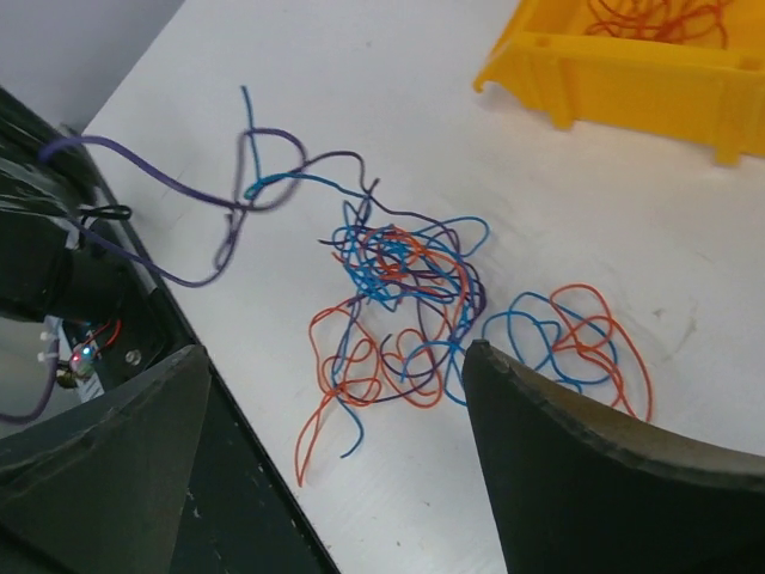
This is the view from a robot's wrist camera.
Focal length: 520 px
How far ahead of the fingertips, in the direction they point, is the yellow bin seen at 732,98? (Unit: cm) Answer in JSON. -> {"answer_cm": 12}
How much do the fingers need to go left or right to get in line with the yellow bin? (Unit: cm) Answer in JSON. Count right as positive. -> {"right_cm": 17}
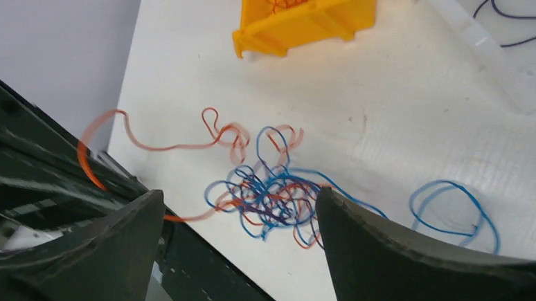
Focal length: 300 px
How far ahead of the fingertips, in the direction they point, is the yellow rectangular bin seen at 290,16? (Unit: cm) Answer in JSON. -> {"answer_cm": 20}
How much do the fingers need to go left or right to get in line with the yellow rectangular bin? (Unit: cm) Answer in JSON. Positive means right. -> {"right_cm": 5}
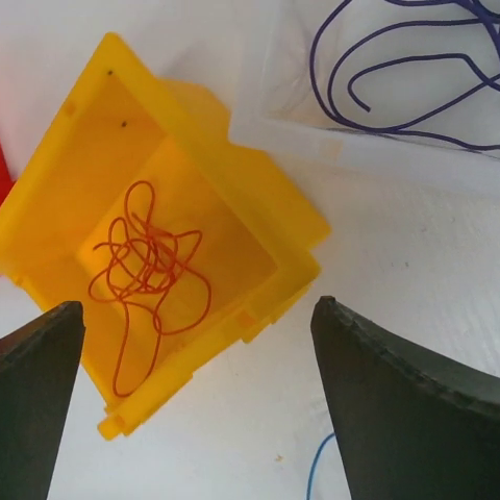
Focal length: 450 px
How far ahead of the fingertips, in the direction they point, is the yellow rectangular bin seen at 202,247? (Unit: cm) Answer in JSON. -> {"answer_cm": 8}
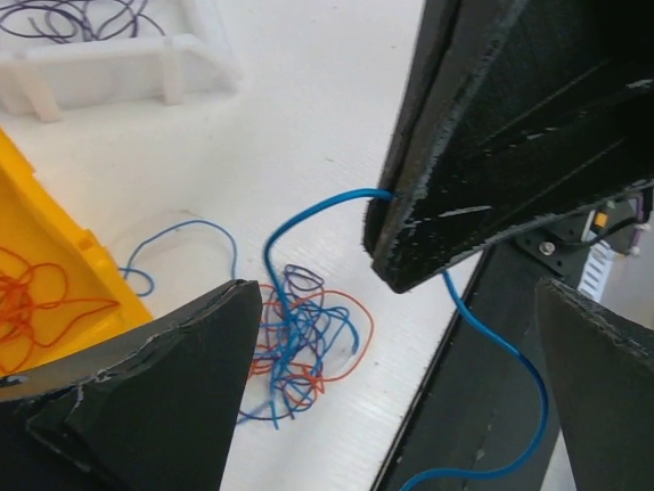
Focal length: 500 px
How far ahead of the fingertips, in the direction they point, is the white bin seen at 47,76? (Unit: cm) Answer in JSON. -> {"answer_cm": 21}
